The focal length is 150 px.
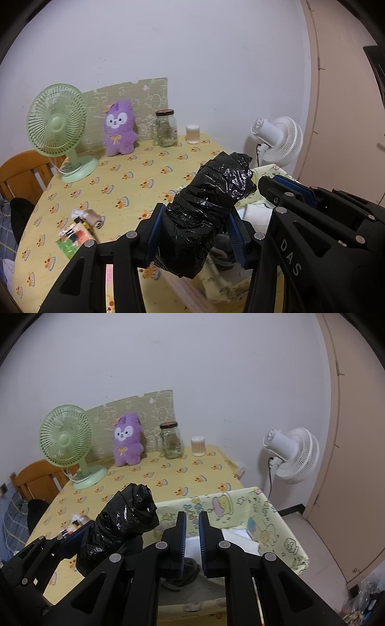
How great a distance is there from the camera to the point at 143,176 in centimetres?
41.0

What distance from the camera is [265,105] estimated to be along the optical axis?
2.506ft

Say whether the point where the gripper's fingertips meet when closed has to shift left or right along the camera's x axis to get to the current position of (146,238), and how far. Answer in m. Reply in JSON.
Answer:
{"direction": "left", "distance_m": 0.026}

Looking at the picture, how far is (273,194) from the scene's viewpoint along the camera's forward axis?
0.10 metres

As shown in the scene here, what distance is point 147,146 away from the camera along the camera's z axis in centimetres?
59.5

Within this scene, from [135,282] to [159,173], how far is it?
384 mm

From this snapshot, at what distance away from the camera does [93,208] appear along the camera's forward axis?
0.964ft

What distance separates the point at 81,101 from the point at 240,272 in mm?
549

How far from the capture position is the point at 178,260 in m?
0.08

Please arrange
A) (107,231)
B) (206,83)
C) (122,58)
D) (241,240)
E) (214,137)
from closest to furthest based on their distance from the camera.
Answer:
(241,240)
(107,231)
(122,58)
(206,83)
(214,137)

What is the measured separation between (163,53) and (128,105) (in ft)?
0.91

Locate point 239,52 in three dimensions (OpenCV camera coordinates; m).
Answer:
(0.232, -0.595, 0.561)

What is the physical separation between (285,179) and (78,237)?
317 millimetres

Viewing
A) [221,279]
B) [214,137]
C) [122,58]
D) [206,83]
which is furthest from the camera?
[214,137]

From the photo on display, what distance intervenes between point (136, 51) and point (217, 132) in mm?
572

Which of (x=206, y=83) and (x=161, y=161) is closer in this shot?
(x=161, y=161)

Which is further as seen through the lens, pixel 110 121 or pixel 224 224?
pixel 110 121

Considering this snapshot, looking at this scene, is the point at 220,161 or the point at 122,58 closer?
the point at 220,161

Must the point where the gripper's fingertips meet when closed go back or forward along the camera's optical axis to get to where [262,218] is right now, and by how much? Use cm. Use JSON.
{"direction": "forward", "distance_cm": 9.6}

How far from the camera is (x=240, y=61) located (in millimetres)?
588

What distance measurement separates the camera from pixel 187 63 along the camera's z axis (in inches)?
21.14

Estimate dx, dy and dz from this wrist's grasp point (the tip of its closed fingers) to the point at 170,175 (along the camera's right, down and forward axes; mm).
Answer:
(-67, -15, 281)

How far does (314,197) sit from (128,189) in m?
0.38

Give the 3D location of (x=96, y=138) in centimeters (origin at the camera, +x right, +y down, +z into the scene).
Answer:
(-45.2, -13.9, 56.9)

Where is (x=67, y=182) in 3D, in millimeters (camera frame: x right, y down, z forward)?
(-446, 51, 377)

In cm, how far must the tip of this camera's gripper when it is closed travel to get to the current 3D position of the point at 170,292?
15.0

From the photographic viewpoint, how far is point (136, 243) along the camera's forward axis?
68mm
